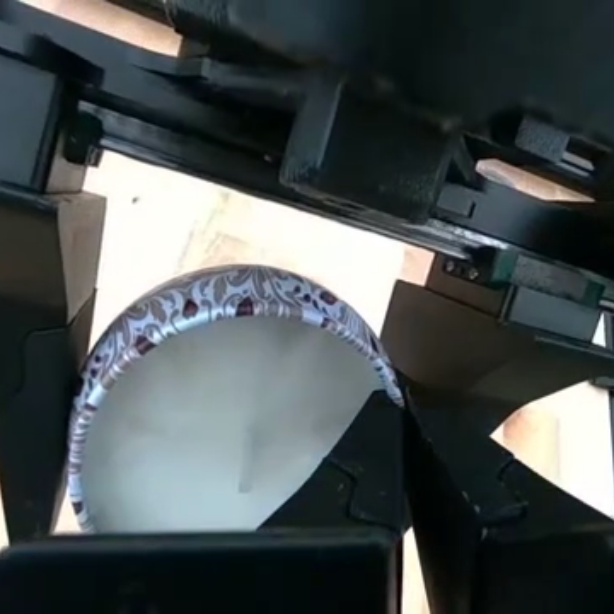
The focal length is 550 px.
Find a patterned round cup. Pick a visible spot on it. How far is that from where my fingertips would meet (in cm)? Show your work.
Where the fingertips would meet: at (393, 409), depth ~ 11.0 cm
Patterned round cup: at (237, 365), depth ~ 9.6 cm
Forward = object depth - fingertip depth = 9.6 - 11.0 = -1.4 cm
Right of the fingertips ~ -2.8 cm
Down from the fingertips ~ -1.0 cm
Distance = sqrt(forward**2 + right**2 + down**2) = sqrt((-1.4)**2 + (-2.8)**2 + (-1.0)**2) = 3.3 cm
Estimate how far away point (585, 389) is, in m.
0.42
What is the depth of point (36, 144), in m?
0.07
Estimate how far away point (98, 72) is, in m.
0.08
